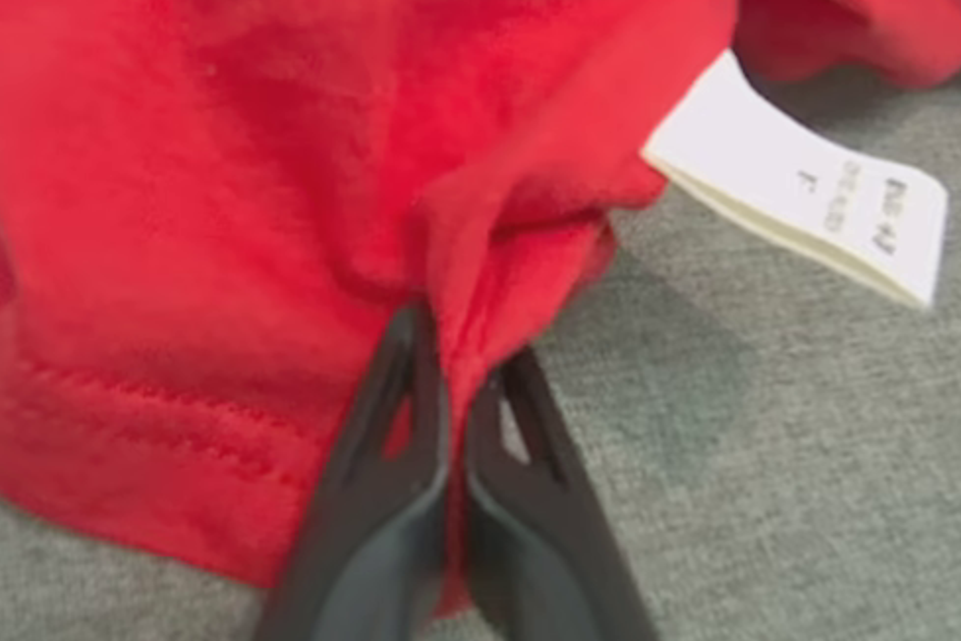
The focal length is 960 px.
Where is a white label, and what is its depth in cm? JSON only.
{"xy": [840, 205], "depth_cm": 9.6}
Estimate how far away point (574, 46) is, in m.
0.10
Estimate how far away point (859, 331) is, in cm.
13.8
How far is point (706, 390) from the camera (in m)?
0.12
